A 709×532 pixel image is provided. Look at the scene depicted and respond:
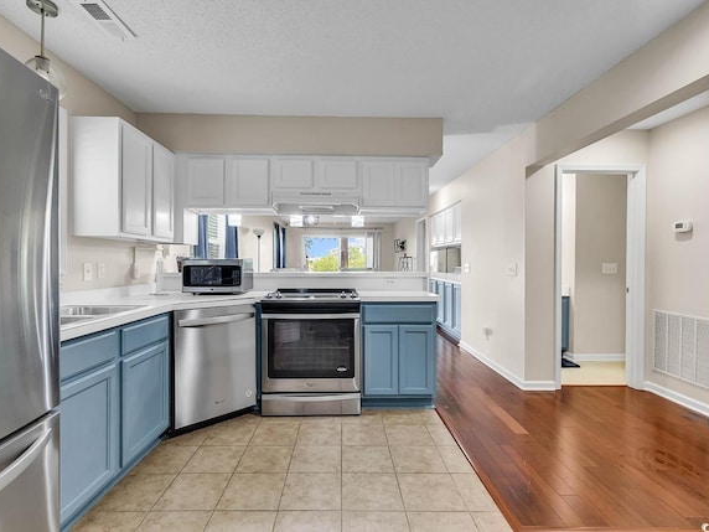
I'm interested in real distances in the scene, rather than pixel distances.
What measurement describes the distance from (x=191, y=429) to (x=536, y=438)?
2.40 m

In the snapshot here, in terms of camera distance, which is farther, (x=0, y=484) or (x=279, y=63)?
(x=279, y=63)

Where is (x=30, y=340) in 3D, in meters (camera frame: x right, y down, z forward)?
(-0.98, 0.22, 1.05)

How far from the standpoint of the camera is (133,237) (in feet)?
8.29

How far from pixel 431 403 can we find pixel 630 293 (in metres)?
2.23

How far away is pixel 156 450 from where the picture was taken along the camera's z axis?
2276 mm

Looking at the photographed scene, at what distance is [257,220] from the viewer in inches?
254

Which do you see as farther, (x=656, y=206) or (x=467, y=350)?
(x=467, y=350)

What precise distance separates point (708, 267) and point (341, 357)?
9.83 feet

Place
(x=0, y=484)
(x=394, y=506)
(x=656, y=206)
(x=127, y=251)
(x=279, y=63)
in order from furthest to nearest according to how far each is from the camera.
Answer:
(x=656, y=206) → (x=127, y=251) → (x=279, y=63) → (x=394, y=506) → (x=0, y=484)

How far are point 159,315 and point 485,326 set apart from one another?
3.51 metres

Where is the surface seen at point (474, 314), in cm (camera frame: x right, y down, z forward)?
(154, 62, 471)

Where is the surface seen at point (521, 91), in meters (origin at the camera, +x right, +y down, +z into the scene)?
(1.25, -1.32, 2.77)

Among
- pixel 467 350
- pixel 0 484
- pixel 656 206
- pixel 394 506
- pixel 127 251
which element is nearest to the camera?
pixel 0 484

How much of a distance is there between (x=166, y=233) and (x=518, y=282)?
3264 millimetres

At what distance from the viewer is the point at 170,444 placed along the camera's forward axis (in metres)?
2.35

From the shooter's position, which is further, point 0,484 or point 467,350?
point 467,350

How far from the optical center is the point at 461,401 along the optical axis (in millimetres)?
3178

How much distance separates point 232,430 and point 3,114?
7.45 ft

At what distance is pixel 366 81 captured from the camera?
2604 millimetres

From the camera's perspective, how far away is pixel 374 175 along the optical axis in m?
3.34

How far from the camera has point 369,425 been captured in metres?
2.68

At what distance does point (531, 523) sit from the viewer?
1696mm
